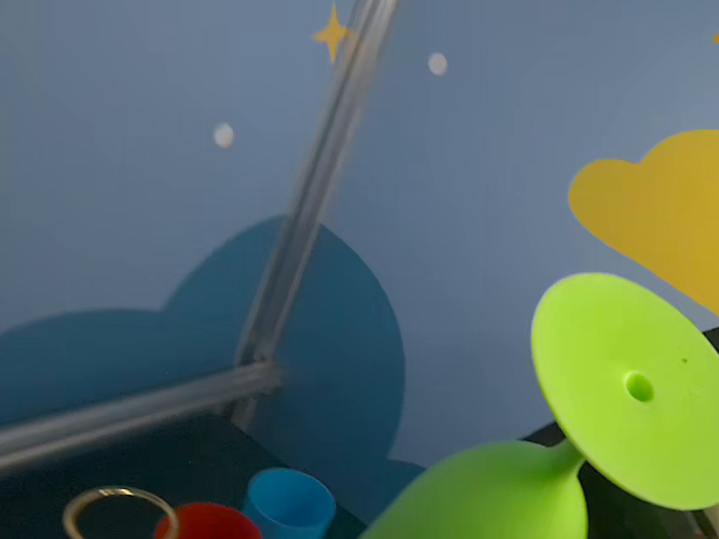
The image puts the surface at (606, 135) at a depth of 691 mm.
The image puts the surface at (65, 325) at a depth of 721 mm.
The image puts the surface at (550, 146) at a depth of 730 mm.
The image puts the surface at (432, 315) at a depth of 831 mm.
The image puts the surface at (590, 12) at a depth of 698 mm.
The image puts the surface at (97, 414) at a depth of 764 mm.
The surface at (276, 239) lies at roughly 916 mm from the camera.
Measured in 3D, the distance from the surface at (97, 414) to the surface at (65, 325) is 107 mm.
